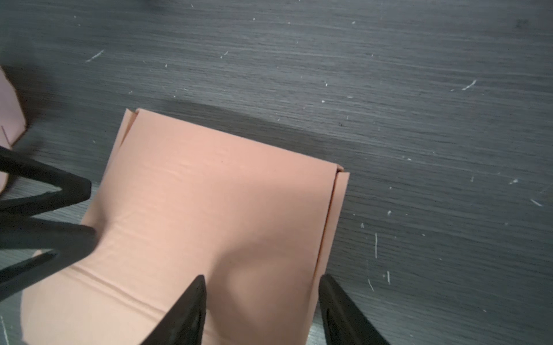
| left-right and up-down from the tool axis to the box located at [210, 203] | 3.0 cm left and 2.3 cm up |
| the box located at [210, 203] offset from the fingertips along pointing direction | 3.1 cm |
